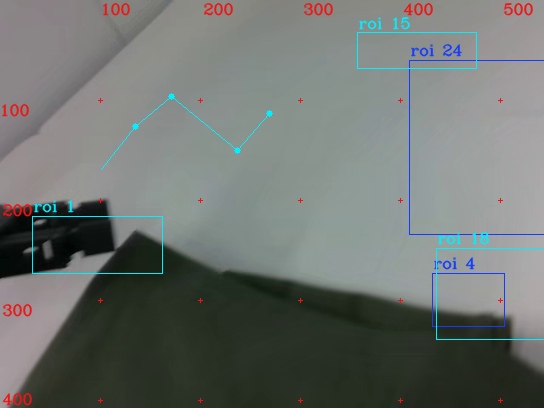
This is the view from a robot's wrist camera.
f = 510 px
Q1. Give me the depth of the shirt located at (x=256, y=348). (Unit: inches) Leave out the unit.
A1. 10.7

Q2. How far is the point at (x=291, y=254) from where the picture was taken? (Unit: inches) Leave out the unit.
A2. 12.9

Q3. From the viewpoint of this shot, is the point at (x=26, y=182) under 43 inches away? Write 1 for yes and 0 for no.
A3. 1

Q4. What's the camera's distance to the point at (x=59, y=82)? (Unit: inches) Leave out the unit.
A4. 31.1

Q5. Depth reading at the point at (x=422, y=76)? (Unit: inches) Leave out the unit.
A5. 16.1

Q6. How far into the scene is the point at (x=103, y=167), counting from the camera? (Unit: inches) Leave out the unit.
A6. 21.7

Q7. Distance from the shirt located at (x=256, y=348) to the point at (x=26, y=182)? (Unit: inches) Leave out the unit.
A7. 18.2

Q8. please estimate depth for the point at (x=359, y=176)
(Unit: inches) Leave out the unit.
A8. 13.9

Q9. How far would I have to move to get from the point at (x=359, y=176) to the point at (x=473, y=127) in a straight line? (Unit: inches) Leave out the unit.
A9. 3.1

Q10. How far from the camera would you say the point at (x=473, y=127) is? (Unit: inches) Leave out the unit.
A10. 13.4

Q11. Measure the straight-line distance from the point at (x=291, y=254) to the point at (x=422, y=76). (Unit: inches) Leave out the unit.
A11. 7.4

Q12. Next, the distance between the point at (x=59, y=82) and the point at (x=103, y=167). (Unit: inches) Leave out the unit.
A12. 12.5

